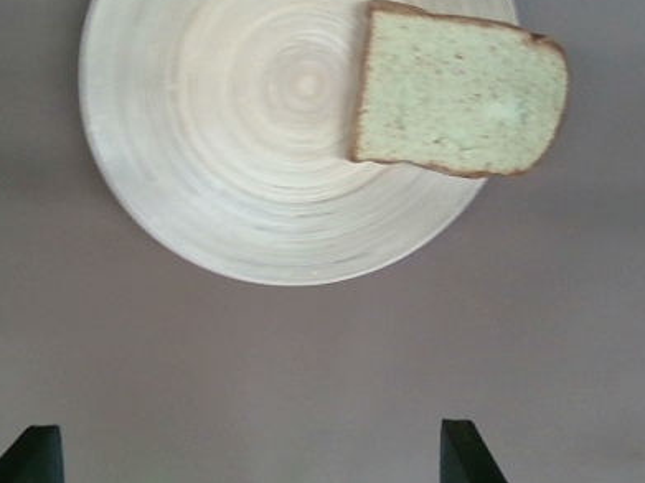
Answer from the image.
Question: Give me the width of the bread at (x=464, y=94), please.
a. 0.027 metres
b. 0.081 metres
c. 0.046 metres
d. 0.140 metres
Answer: d

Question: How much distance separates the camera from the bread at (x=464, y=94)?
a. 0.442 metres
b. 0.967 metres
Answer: a

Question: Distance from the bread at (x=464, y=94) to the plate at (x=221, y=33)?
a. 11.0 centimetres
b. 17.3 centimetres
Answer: b

